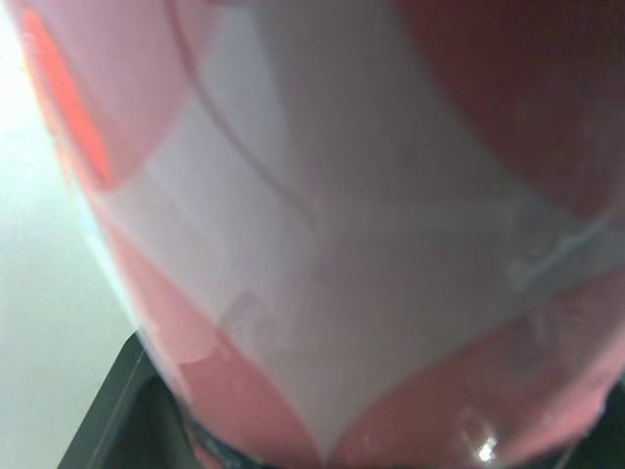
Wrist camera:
Work out how far the spot at (176, 196) is from the camera's viewpoint.
It's 11.9cm away.
Work out how far the spot at (231, 236) is from the camera's viewpoint.
It's 11.4cm away.
Work out how far the spot at (395, 398) is from the camera's viewpoint.
It's 9.6cm away.
